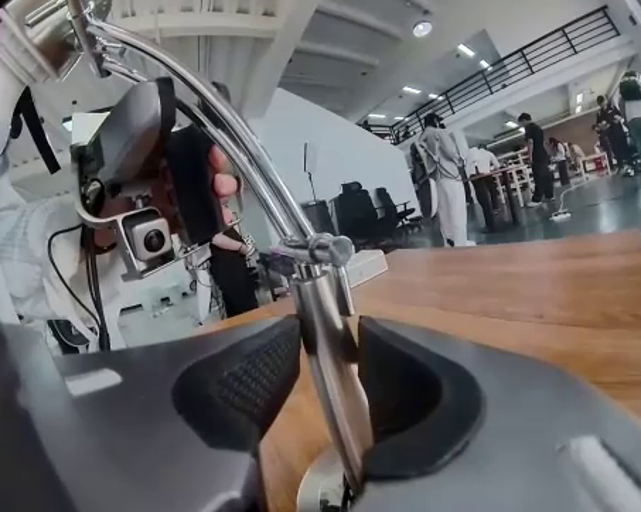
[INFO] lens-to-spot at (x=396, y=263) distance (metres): 0.90
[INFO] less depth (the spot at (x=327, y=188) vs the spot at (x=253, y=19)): spot at (x=253, y=19)
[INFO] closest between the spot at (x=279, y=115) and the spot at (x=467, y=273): spot at (x=467, y=273)
